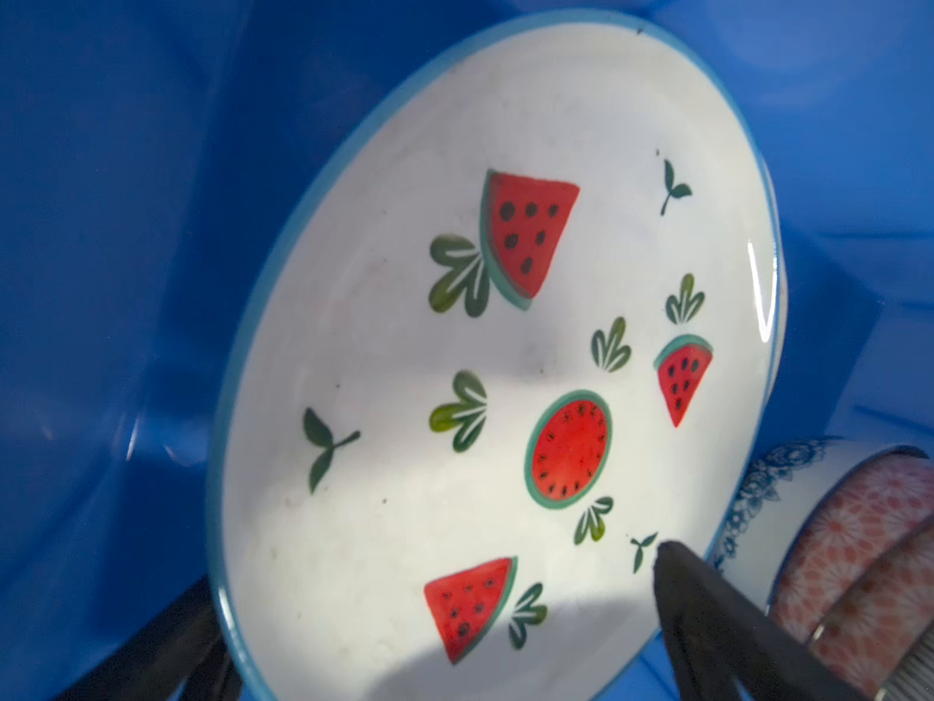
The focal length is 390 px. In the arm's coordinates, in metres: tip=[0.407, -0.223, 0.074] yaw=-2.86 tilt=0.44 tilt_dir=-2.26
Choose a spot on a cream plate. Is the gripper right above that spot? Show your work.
Cream plate: pixel (500, 373)
Going straight down, the gripper lands at: (425, 527)
Offset right in the image: about 0.021 m
Offset up in the image: about 0.040 m
Image right, in the arm's axes = (cos(yaw), sin(yaw)) = (cos(-2.86), sin(-2.86)) = (-0.961, -0.278)
Image up, in the arm's axes = (-sin(yaw), cos(yaw)) = (0.278, -0.961)
Move = offset right * image right + offset up * image up = 0.021 * (-0.961, -0.278) + 0.040 * (0.278, -0.961) = (-0.009, -0.044) m
New position = tip + move = (0.407, -0.223) + (-0.009, -0.044) = (0.398, -0.267) m
Length of the move = sqrt((-0.009)^2 + (-0.044)^2) = 0.045 m
Lined up (within 0.02 m)? 0.045 >= 0.02, so no
